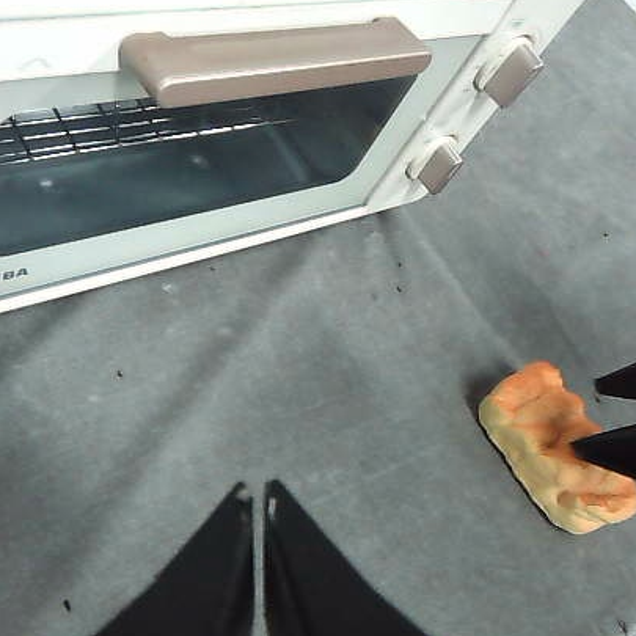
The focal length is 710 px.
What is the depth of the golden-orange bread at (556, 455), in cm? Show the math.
Actual size ≈ 5.5 cm
Edge pixels: (520, 480), (598, 427)
Size in pixels = √((598 - 520)² + (480 - 427)²) = 94 px
Depth = focal length × actual size / size in pixels = 710 × 5.5 / 94 = 41.5 cm
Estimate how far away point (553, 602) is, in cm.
41.3
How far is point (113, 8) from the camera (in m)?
0.23
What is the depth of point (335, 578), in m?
0.09
